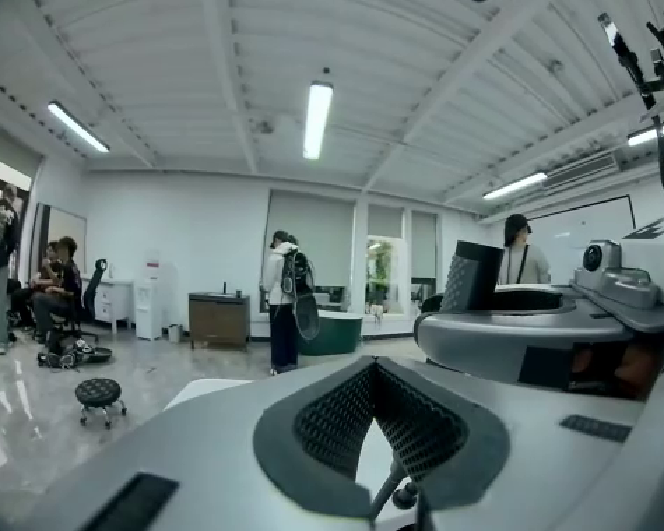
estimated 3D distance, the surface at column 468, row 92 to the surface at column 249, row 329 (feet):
13.5
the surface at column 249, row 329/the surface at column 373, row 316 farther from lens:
surface at column 373, row 316
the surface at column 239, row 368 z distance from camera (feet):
7.5
